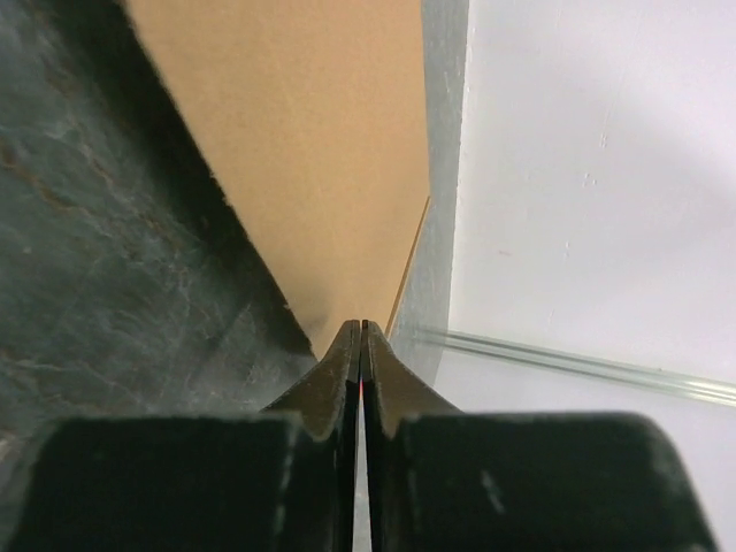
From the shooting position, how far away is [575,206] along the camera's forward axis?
64.3 centimetres

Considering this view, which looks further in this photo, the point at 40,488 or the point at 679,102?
the point at 679,102

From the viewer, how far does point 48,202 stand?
0.290 feet

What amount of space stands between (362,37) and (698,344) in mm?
805

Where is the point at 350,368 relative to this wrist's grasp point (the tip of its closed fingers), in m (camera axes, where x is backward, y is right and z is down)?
(0.046, -0.001, 0.003)

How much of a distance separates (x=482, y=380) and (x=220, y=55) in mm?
789

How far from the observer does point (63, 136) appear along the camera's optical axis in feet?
0.29

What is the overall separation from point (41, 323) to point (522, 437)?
9.7cm

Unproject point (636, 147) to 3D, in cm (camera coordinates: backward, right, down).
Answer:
(-56.7, 34.4, -16.4)

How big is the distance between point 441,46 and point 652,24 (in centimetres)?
26.7

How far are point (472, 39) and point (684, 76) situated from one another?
244 millimetres

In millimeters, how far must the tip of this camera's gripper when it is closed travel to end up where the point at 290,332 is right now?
62

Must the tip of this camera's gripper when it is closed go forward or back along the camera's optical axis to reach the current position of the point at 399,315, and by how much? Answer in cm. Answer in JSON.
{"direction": "forward", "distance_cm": 26.7}

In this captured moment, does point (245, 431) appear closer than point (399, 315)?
Yes

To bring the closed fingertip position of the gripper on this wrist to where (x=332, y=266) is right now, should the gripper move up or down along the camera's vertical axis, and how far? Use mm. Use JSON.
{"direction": "up", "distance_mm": 22}

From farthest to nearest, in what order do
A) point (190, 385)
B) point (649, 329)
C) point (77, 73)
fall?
point (649, 329), point (190, 385), point (77, 73)

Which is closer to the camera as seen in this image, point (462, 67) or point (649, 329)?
point (462, 67)

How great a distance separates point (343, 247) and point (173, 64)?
95mm

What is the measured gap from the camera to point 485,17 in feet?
1.75

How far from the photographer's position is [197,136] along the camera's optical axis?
0.09 meters

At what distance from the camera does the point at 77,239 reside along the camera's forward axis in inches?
3.75

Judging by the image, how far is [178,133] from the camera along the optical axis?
0.12 metres

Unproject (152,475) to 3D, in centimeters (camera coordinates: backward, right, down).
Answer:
(-3.2, -1.5, 1.4)

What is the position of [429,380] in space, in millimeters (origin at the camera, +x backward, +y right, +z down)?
(-696, 98, 160)

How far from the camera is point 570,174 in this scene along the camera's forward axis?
615 mm

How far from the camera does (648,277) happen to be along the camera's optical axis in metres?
0.67

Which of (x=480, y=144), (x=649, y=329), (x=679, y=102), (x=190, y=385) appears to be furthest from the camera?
(x=649, y=329)
